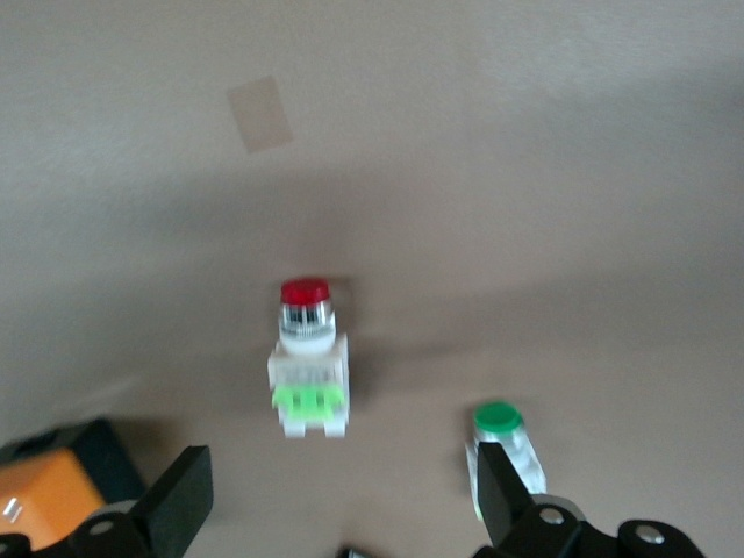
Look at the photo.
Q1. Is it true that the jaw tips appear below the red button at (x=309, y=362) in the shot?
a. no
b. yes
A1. b

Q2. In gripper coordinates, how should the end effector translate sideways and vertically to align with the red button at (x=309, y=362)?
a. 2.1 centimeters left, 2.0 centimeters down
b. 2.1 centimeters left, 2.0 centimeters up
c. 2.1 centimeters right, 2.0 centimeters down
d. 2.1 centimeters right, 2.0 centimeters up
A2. b

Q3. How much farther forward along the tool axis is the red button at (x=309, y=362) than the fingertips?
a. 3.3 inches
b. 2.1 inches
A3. b

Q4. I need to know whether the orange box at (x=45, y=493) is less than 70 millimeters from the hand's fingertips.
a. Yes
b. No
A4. b

